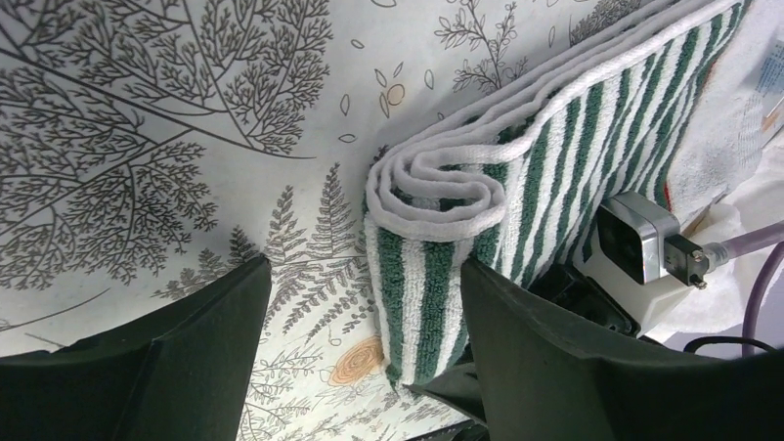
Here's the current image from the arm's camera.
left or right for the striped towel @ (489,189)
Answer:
Hmm, right.
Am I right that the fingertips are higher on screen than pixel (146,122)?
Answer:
No.
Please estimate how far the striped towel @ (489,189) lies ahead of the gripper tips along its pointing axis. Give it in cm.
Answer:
Close to 1.5 cm.
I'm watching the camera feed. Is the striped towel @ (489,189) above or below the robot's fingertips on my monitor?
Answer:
The striped towel @ (489,189) appears above the robot's fingertips in the 2D image.
